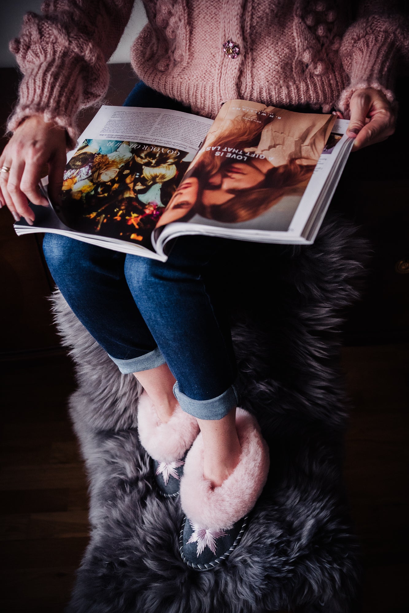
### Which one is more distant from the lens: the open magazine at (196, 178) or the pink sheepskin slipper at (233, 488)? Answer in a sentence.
Of the open magazine at (196, 178) and the pink sheepskin slipper at (233, 488), the one sitting further away is the pink sheepskin slipper.

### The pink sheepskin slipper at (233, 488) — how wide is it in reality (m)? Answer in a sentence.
Side to side, the width of the pink sheepskin slipper at (233, 488) is about 0.120 m.

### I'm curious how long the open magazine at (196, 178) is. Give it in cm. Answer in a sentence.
The maximum extent of the open magazine at (196, 178) is roughly 42.5 cm.

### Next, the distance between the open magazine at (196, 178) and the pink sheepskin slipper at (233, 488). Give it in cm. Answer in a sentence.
distance from the open magazine at (196, 178) to the pink sheepskin slipper at (233, 488) is roughly 43.5 cm

